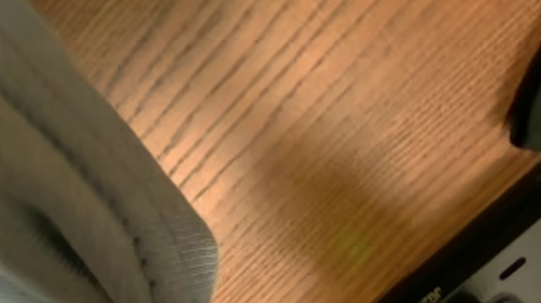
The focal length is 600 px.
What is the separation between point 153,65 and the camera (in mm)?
235

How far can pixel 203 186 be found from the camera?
0.270m

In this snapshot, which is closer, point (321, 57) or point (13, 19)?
point (13, 19)

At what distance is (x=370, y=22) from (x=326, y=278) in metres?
0.136

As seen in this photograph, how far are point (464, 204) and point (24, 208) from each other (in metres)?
0.218

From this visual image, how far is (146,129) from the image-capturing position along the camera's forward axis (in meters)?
0.246

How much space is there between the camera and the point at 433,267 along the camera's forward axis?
0.337m

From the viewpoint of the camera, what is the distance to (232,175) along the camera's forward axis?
10.73 inches

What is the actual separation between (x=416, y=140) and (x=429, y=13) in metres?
0.062

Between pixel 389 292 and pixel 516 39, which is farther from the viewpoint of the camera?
pixel 389 292

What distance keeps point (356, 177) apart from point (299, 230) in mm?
38

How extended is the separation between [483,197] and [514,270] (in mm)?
39

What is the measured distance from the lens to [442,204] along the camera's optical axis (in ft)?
1.068

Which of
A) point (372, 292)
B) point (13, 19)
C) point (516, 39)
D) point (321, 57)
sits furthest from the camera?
point (372, 292)

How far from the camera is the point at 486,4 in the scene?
0.910 feet

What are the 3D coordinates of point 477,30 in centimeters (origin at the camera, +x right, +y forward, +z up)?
(9.0, 28.2, 5.4)

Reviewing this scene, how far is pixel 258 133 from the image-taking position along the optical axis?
0.875ft

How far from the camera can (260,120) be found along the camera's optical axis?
0.264m

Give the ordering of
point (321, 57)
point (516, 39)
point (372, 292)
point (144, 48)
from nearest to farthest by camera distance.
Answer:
point (144, 48) → point (321, 57) → point (516, 39) → point (372, 292)

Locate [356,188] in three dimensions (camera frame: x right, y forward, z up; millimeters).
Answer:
(40, 301, -18)

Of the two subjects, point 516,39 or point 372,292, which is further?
point 372,292

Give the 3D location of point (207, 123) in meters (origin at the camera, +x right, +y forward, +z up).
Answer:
(-0.028, 0.256, 0.012)
